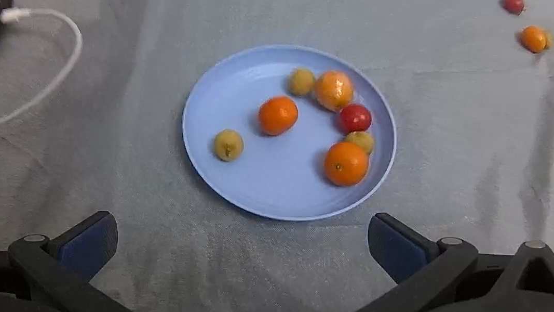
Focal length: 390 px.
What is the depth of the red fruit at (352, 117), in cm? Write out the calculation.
True size ≈ 3.3 cm
Opposite edges: (337, 121), (371, 114)
Apparent size = sqrt((371 - 337)^2 + (121 - 114)^2) = 35 px
Distance from the camera = focal length * true size / apparent size = 390 * 3.3 / 35 = 36.8 cm
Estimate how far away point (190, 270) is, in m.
0.291
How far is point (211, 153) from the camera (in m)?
0.347
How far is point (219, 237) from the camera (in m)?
0.305
